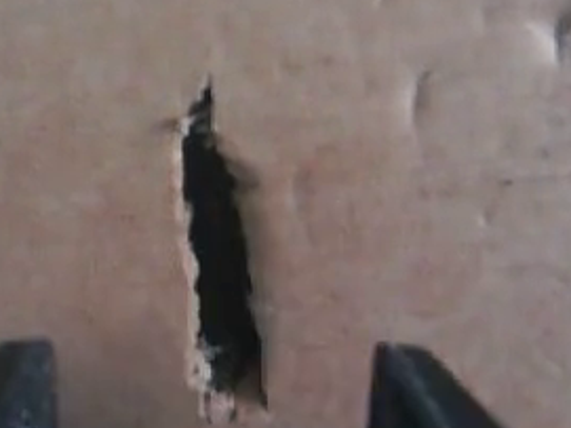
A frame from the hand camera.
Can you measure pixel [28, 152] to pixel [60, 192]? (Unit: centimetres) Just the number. 0.7
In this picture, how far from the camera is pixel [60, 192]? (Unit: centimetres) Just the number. 13.9
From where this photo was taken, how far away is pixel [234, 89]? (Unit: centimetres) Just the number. 13.8
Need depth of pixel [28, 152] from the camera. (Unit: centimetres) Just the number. 13.8
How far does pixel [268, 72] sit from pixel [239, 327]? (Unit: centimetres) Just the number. 3.6
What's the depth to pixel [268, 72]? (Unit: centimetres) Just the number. 13.8
